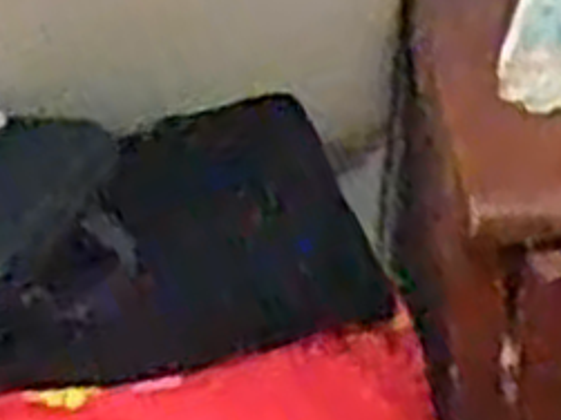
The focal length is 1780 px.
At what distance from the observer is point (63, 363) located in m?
1.136

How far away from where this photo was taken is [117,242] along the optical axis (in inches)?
44.57

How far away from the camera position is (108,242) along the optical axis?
1.128 meters

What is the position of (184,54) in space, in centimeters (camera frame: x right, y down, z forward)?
(-7.6, -12.2, 139.8)

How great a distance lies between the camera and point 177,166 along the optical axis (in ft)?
3.756

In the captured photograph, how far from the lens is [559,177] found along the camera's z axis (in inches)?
41.42

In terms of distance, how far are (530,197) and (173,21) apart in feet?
1.377

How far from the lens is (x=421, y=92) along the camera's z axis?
49.00 inches

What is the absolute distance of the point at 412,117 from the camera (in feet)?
4.088

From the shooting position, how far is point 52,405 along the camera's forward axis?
1.030 metres

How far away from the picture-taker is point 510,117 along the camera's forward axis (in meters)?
1.080

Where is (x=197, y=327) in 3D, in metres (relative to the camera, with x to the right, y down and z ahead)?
(-0.054, 0.077, 1.174)

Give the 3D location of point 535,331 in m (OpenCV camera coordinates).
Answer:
(0.142, 0.068, 1.013)
